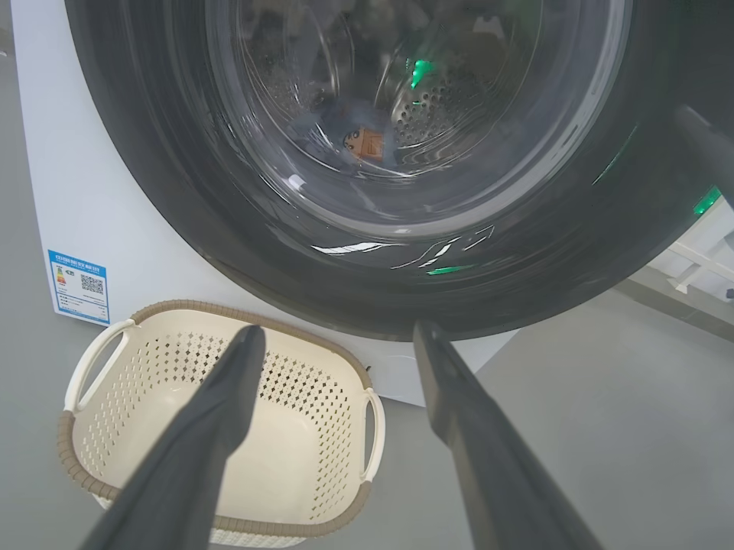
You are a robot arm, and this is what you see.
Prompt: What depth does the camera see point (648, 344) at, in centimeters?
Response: 115.1

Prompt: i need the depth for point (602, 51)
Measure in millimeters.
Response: 286

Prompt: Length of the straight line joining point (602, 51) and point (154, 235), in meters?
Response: 0.435

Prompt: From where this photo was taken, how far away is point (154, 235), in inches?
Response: 14.7

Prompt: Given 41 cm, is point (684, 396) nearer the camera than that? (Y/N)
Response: N

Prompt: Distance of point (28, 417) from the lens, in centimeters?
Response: 37.5

